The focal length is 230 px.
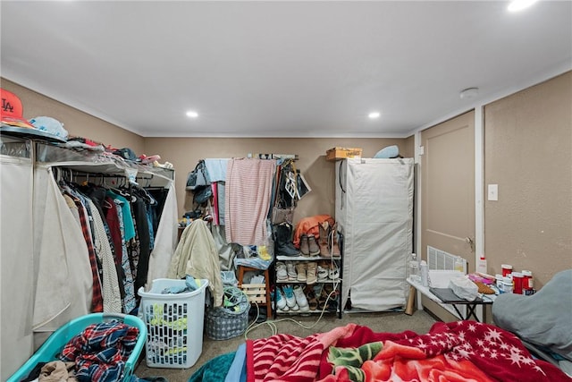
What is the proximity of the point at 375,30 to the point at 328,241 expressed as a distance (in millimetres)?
2216

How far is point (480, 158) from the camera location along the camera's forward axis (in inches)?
81.4

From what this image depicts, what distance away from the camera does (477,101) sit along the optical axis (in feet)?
6.75

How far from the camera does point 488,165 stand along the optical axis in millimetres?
2010

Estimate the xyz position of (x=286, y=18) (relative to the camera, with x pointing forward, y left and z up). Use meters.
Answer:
(1.07, 0.00, 0.79)

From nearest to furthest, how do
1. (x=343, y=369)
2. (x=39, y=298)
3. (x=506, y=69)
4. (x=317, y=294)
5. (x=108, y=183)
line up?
(x=343, y=369)
(x=39, y=298)
(x=506, y=69)
(x=108, y=183)
(x=317, y=294)

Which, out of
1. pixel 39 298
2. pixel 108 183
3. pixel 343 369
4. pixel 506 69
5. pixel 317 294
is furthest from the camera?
pixel 317 294

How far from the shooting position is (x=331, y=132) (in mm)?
3199

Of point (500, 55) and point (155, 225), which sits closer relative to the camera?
point (500, 55)

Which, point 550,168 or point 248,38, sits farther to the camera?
point 550,168

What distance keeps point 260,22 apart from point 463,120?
217 centimetres

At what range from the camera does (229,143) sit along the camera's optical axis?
327 centimetres

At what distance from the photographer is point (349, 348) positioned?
1.20 metres

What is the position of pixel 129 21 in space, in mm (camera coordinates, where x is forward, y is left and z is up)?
(1098, 734, 794)

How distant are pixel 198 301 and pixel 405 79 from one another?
2364 mm

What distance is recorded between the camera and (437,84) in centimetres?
175

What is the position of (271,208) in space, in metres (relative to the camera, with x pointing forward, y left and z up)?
(3.00, 0.19, -0.23)

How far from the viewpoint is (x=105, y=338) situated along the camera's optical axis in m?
1.24

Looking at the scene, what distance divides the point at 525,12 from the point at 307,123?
195 cm

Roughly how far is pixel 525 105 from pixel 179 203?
3.68m

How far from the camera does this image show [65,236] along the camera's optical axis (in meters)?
1.32

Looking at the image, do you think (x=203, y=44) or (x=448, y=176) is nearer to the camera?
(x=203, y=44)

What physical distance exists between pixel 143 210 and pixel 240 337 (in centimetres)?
155
